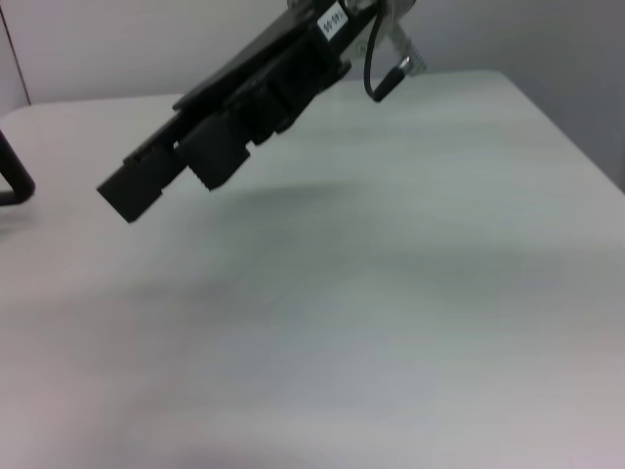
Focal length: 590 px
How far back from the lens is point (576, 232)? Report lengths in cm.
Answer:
~34.9 centimetres
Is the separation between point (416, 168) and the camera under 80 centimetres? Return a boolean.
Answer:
true
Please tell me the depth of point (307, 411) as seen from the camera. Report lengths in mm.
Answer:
~245 millimetres
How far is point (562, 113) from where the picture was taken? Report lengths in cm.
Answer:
~74.8 centimetres
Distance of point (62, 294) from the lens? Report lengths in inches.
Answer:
~13.4 inches
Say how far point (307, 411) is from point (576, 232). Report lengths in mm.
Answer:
~202 millimetres
